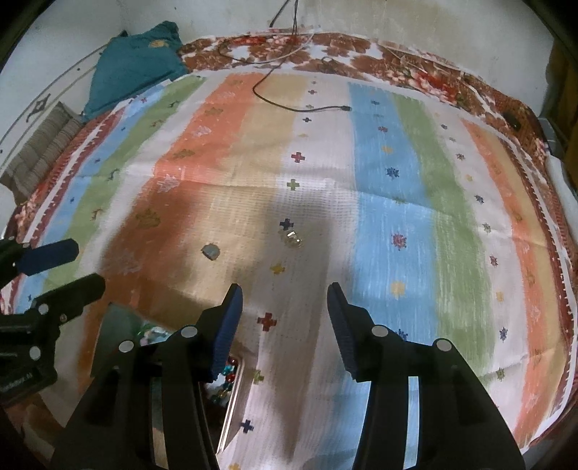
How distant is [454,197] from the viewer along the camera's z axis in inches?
10.95

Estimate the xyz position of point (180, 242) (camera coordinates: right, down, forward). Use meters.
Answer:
(-0.132, 0.008, 0.248)

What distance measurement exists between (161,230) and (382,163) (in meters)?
0.328

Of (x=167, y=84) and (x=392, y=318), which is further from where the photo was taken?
(x=167, y=84)

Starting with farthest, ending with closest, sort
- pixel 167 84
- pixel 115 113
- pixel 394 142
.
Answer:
1. pixel 167 84
2. pixel 115 113
3. pixel 394 142

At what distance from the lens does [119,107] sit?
44.0cm

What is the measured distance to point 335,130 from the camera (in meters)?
0.343

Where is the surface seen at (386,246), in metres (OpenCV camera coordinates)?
(0.114, 0.012, 0.241)

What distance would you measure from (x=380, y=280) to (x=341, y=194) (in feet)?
0.370

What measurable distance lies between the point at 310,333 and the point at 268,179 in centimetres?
19.8

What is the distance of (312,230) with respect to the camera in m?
0.254

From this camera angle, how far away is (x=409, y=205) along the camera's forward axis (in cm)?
26.5

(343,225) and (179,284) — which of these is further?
(343,225)

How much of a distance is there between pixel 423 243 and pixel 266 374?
0.235 m

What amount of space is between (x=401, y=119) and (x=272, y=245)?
14.99 inches

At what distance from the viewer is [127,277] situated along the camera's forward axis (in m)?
0.218

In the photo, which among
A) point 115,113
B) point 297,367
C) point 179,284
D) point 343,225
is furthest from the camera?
point 115,113

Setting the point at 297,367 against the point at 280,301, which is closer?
the point at 297,367

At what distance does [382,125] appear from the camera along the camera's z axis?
1.172ft

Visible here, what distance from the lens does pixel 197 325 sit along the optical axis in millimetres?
81

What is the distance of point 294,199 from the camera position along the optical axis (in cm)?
27.5

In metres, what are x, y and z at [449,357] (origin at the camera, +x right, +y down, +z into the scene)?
(0.059, 0.044, 0.056)

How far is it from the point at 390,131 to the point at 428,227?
0.208m
